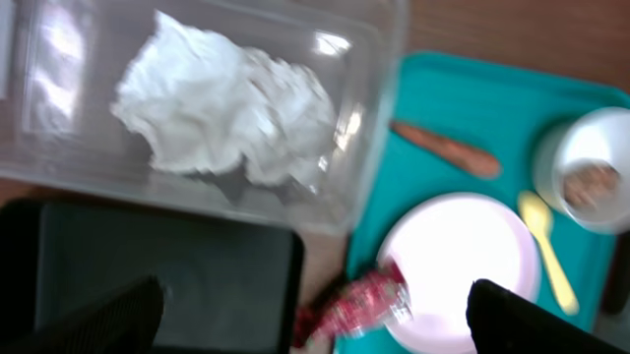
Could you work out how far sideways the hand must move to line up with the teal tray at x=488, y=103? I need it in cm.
right 18.8 centimetres
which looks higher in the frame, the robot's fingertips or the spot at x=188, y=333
the robot's fingertips
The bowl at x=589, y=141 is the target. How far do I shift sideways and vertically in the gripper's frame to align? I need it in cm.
right 29.3 centimetres / down 4.1 centimetres
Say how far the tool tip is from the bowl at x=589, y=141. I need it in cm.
approximately 38.8 centimetres
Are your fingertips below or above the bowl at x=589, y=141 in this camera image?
below
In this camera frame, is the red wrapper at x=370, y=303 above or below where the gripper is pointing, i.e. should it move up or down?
down
